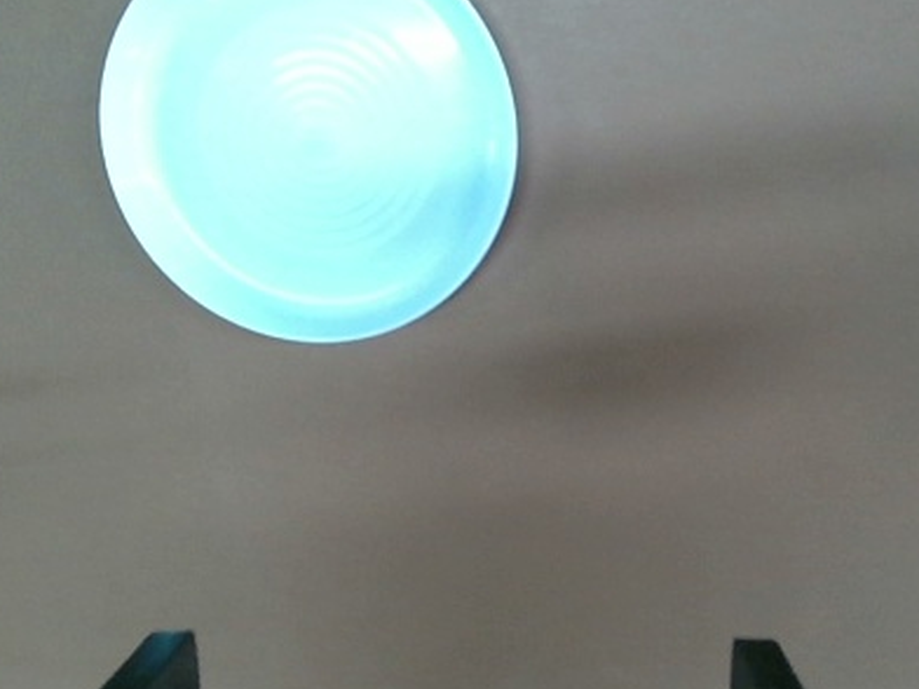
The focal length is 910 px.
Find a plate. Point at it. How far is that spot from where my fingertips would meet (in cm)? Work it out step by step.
Where the fingertips would meet: pixel (473, 662), depth ~ 16.4 cm
Plate: pixel (310, 116), depth ~ 41.2 cm
Forward = object depth - fingertip depth = 41.2 - 16.4 = 24.8 cm
Right of the fingertips ~ -9.0 cm
Down from the fingertips ~ -15.8 cm
Distance = sqrt(forward**2 + right**2 + down**2) = sqrt(24.8**2 + (-9.0)**2 + (-15.8)**2) = 30.8 cm
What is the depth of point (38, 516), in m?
0.475
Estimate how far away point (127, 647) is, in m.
0.495
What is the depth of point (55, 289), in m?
0.442
